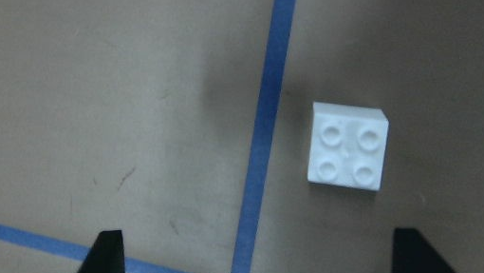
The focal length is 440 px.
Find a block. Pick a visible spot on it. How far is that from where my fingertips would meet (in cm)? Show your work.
Where the fingertips would meet: pixel (260, 234), depth: about 16.0 cm
Block: pixel (347, 146), depth: about 19.6 cm
Forward = object depth - fingertip depth = 19.6 - 16.0 = 3.6 cm
Right of the fingertips: about 4.2 cm
Down from the fingertips: about -2.6 cm
Distance = sqrt(forward^2 + right^2 + down^2) = sqrt(3.6^2 + 4.2^2 + (-2.6)^2) = 6.1 cm
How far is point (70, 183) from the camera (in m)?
0.246
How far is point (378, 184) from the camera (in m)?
0.194
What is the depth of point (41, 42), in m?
0.233
